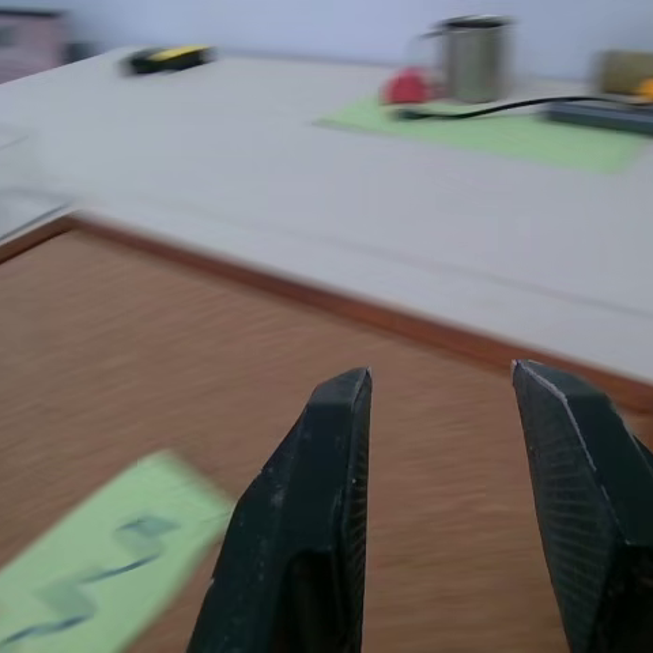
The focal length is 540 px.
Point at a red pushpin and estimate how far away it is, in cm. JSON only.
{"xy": [406, 89], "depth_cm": 53.5}
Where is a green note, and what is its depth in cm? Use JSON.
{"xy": [104, 572], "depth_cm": 16.7}
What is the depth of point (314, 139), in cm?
47.8
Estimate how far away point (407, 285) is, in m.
0.30
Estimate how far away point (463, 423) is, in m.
0.21
